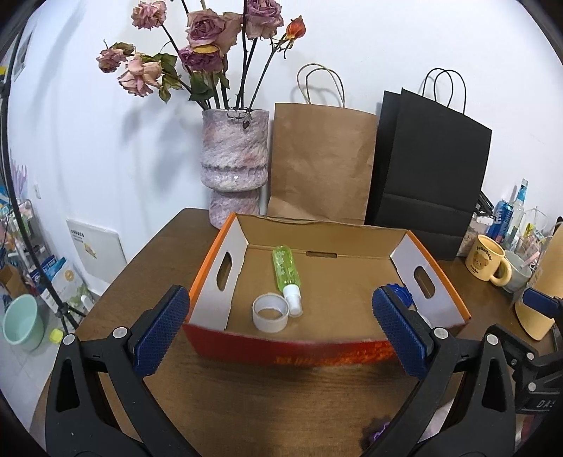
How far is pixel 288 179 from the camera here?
0.418 m

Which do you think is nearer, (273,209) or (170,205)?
(273,209)

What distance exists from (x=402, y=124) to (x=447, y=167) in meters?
0.127

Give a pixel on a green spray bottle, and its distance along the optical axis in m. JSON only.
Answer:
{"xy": [286, 269], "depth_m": 0.301}

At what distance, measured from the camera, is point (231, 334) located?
15.8 centimetres

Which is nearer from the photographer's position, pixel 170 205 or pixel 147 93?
pixel 147 93

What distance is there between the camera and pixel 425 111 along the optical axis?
0.281 metres

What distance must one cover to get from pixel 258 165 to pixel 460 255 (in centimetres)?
52.1

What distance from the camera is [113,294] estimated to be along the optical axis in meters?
0.238

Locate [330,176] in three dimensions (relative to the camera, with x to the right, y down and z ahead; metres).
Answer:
(0.094, -0.086, 0.391)

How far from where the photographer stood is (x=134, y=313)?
223mm

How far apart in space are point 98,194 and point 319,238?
722 mm

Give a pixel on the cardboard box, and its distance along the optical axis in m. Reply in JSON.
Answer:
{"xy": [299, 346], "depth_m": 0.161}

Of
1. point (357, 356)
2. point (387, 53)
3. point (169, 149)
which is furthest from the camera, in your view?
point (169, 149)

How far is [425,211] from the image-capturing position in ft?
1.166

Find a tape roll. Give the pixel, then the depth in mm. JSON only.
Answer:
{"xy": [270, 313], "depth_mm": 259}

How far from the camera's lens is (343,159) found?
1.237ft

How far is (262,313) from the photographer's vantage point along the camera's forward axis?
0.257 meters

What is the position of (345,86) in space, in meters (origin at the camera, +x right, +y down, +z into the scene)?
(0.131, -0.278, 0.365)

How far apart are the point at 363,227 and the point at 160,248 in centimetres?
36.3
